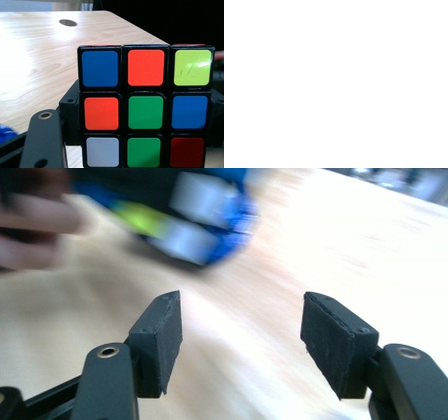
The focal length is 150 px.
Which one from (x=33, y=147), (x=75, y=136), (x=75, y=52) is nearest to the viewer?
(x=33, y=147)

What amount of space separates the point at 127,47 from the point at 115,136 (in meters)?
0.043

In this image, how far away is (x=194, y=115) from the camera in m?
0.068

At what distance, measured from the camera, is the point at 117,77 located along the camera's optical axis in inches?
2.77

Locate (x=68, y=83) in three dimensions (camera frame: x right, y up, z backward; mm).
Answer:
(-71, 2, -252)

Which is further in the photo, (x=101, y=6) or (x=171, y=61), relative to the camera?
(x=101, y=6)

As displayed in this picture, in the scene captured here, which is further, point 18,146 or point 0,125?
point 0,125

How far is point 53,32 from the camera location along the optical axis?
14.73 inches

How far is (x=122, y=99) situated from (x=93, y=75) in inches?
0.71

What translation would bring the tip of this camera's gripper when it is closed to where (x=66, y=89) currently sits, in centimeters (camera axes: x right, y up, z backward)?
(-8.8, -0.2, -12.9)

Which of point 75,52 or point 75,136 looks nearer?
point 75,136

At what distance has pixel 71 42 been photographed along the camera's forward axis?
35.8 cm

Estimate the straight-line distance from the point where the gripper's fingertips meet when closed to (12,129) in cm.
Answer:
14.7

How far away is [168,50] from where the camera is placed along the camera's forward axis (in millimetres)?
65

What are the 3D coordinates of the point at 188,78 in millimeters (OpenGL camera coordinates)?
(34, 2, -65)

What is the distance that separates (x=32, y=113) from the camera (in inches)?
7.70

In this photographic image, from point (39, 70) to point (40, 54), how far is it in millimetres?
48

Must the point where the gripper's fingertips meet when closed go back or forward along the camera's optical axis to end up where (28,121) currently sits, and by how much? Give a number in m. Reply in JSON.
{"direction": "forward", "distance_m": 0.074}

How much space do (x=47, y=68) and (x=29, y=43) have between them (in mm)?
89

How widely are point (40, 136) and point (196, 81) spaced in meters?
0.068

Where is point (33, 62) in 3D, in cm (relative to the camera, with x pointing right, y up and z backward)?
(-13.6, 3.9, -27.2)

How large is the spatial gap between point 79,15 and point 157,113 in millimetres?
516

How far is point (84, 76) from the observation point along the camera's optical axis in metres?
0.072

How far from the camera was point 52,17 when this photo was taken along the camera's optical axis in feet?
1.456

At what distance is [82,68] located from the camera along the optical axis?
7.2 centimetres

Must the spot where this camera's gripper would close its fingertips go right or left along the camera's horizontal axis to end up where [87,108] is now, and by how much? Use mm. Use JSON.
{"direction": "left", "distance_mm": 29}

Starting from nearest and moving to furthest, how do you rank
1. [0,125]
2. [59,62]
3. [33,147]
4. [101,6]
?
[33,147] → [0,125] → [59,62] → [101,6]
